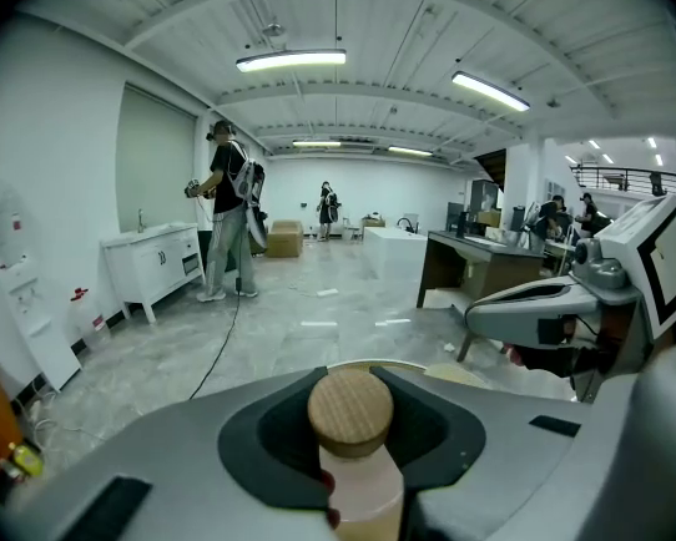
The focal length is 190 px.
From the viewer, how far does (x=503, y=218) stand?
132.00 inches

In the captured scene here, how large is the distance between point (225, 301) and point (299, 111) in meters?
3.770

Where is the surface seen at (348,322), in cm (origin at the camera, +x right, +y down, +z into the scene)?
(8.8, 43.8, 155.2)

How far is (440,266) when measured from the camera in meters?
1.625

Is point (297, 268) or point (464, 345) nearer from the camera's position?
point (464, 345)

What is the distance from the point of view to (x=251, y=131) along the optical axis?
3.561 meters

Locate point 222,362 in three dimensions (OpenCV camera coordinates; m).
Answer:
(-0.753, 0.589, 1.045)

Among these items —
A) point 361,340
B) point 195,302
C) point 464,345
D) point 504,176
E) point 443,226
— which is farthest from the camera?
point 443,226

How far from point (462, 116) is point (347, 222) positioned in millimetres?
3623

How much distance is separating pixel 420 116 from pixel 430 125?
48.0 centimetres

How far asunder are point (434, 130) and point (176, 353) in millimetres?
5684

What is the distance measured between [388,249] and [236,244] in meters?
1.784

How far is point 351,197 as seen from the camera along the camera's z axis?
5236 millimetres

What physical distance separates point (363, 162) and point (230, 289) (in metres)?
4.789

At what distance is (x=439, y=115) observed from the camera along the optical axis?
2811 mm

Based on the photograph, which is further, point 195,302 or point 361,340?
point 195,302

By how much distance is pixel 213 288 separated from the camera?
69.92 inches

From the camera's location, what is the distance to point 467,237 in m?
1.250

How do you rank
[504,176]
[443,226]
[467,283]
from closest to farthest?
1. [467,283]
2. [504,176]
3. [443,226]

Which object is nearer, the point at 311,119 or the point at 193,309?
the point at 193,309

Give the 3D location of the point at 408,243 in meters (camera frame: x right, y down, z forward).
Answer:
(0.917, -0.355, 2.354)

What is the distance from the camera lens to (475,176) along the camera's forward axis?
4.823 meters

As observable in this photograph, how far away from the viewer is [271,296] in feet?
6.567
